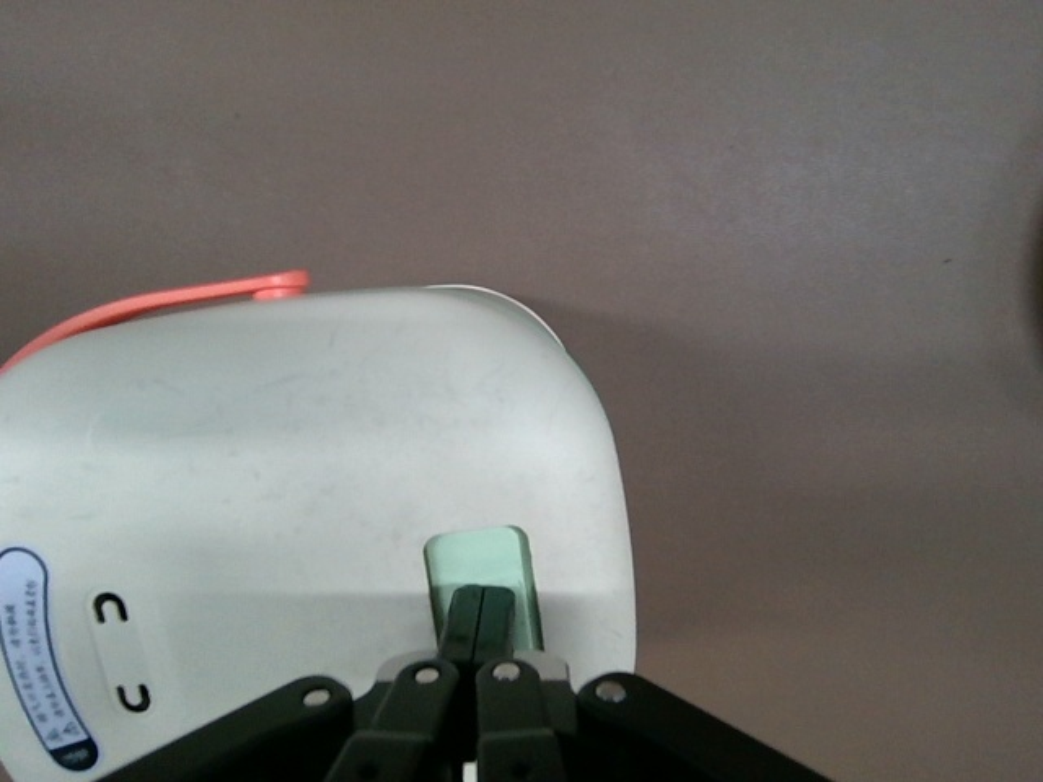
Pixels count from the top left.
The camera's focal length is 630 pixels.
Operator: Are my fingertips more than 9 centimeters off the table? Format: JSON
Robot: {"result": true}
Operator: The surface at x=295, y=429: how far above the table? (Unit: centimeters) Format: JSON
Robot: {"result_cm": 18.1}
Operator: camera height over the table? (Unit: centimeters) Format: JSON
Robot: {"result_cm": 32.2}
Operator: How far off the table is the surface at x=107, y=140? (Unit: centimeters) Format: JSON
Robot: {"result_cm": 0.0}
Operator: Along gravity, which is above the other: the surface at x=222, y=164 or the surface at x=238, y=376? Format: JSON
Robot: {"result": "surface at x=238, y=376"}
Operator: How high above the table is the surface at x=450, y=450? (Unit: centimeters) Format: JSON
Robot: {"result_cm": 18.0}
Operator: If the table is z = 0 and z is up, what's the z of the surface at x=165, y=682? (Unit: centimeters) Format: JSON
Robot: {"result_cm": 18.1}
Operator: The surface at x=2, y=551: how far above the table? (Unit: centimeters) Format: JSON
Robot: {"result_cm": 18.2}
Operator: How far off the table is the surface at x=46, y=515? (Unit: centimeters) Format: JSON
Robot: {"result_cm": 18.2}
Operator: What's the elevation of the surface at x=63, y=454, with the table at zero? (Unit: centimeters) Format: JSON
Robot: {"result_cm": 18.1}
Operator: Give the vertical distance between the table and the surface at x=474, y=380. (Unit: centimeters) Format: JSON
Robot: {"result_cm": 17.7}
